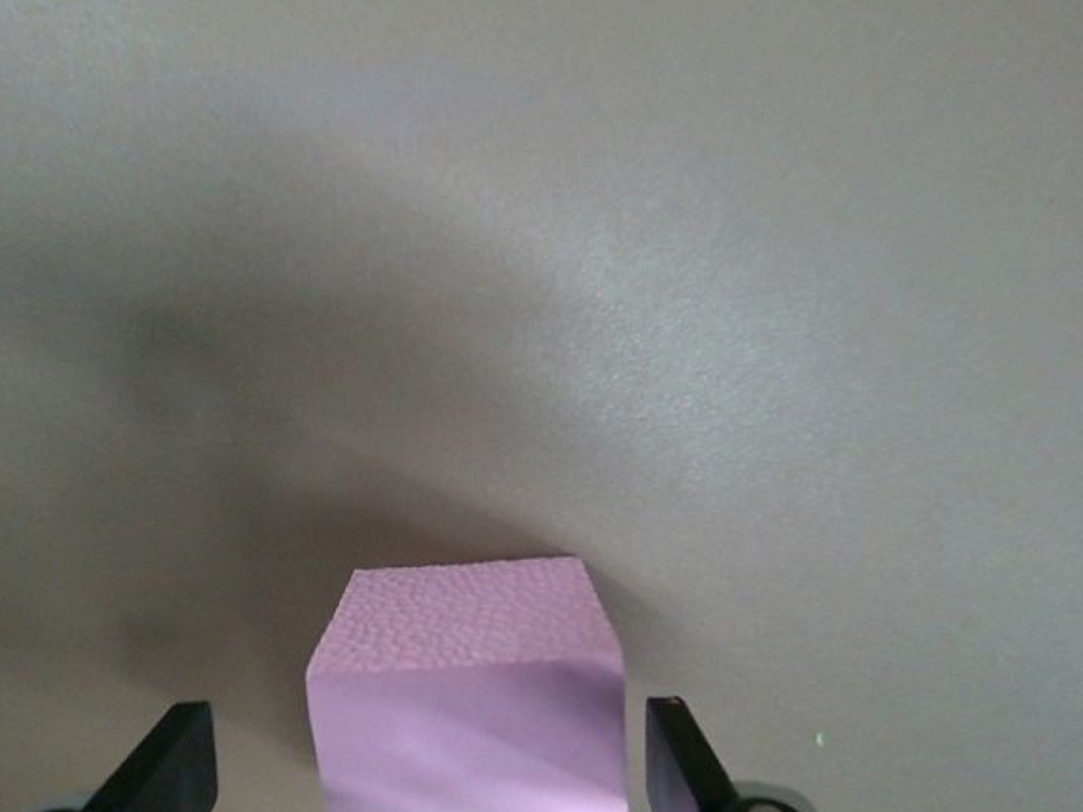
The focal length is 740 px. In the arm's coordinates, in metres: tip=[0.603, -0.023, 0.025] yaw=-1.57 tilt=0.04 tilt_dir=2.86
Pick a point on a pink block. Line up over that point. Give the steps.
Pink block: pixel (465, 683)
Spot straight below the gripper: (432, 708)
Gap right in the picture: about 0.008 m
Gap up in the picture: about 0.021 m
Picture right, in the arm's axes = (cos(yaw), sin(yaw)) = (cos(-1.57), sin(-1.57)) = (0.001, -1.000)
Picture up, in the arm's axes = (-sin(yaw), cos(yaw)) = (1.000, 0.001)
Move = gap right * picture right + gap up * picture up = 0.008 * (0.001, -1.000) + 0.021 * (1.000, 0.001) = (0.021, -0.008) m
New position = tip + move = (0.603, -0.023) + (0.021, -0.008) = (0.624, -0.031) m
Length of the move = sqrt(0.021^2 + (-0.008)^2) = 0.022 m
Already lined up (within 0.02 m)? 0.022 >= 0.02, so no
